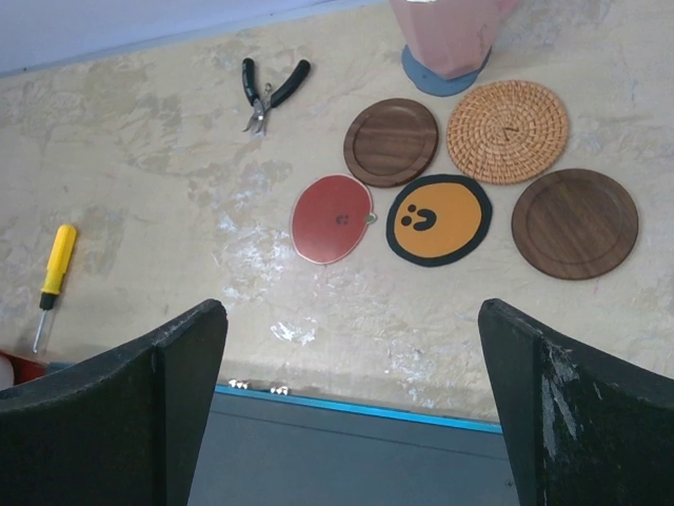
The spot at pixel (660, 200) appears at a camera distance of 13.0in.
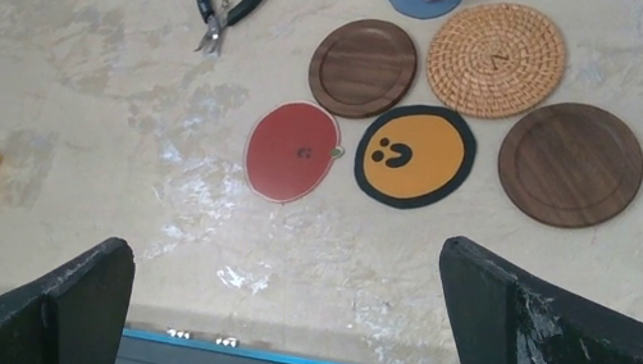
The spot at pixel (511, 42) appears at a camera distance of 16.9in.
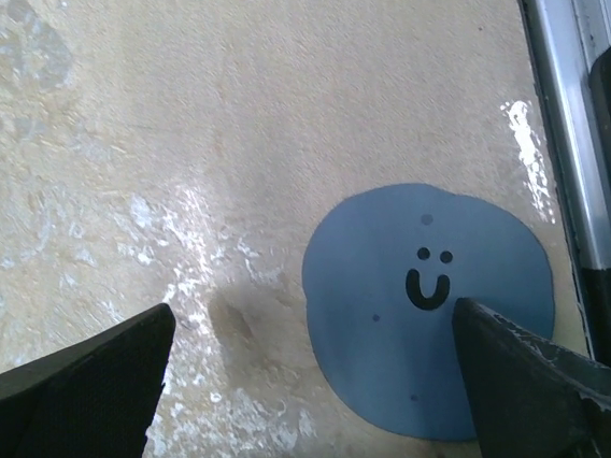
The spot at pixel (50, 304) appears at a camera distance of 7.1in.
